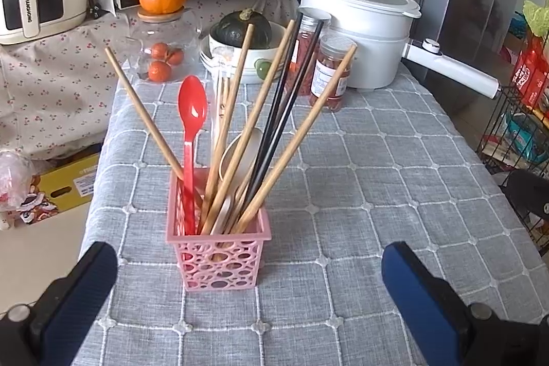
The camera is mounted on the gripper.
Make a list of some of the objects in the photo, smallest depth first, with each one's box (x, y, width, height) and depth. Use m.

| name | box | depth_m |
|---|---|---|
| wooden chopstick | [229, 44, 127, 190] | 0.243 |
| wooden chopstick | [201, 20, 93, 214] | 0.245 |
| black chopstick | [241, 21, 83, 189] | 0.245 |
| red spoon | [178, 75, 29, 160] | 0.246 |
| pink plastic basket | [166, 168, 106, 123] | 0.250 |
| wooden chopstick | [200, 24, 54, 197] | 0.262 |
| glass jar | [310, 31, 45, 80] | 0.438 |
| glass jar | [289, 7, 43, 88] | 0.447 |
| dark green pumpkin | [211, 9, 61, 40] | 0.516 |
| glass jar | [131, 9, 70, 73] | 0.535 |

